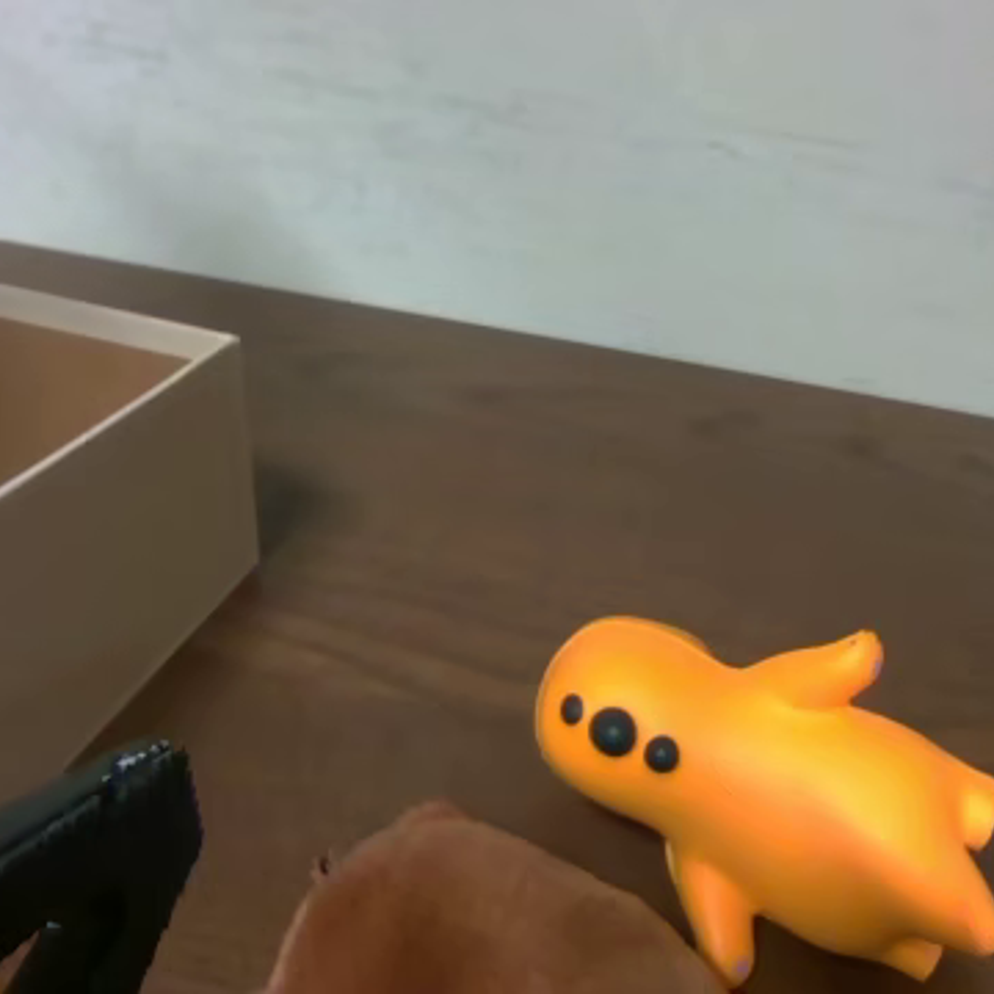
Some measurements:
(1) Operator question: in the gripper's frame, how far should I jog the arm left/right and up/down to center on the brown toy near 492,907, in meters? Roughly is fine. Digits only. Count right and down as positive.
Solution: [-0.03, 0.09]
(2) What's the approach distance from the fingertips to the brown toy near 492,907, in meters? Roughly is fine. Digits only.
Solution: 0.07
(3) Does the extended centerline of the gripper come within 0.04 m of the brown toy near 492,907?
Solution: No
